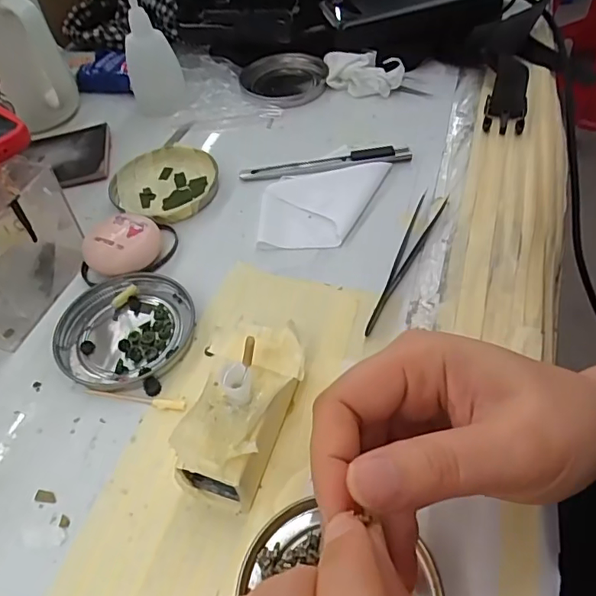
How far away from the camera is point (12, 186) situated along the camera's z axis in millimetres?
329

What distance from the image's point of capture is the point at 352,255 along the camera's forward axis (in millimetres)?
330

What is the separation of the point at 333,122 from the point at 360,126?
0.022 m

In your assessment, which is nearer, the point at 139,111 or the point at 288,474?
the point at 288,474

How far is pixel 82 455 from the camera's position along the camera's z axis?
263mm

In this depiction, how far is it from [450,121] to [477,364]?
289mm

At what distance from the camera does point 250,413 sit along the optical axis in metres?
0.232

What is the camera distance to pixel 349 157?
38.6cm

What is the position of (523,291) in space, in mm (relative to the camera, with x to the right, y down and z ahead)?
(130, -4, 302)

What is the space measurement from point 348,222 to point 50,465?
0.223 m

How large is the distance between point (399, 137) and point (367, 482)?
1.046ft

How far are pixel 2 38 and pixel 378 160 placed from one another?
29.4cm

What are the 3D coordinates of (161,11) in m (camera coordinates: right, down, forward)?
(-0.127, -0.267, 0.486)

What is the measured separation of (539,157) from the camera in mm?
378

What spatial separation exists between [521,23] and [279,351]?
39.1 cm

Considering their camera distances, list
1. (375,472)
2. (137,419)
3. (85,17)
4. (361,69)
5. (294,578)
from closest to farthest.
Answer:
(294,578), (375,472), (137,419), (361,69), (85,17)

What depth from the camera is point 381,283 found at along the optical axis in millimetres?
317

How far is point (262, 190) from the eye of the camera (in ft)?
1.231

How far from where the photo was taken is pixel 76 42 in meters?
0.524

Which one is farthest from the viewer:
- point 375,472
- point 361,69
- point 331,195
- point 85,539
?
point 361,69

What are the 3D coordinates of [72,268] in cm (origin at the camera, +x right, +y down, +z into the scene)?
(-14.8, -1.9, 34.3)

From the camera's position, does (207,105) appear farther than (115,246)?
Yes

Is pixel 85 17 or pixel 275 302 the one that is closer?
pixel 275 302
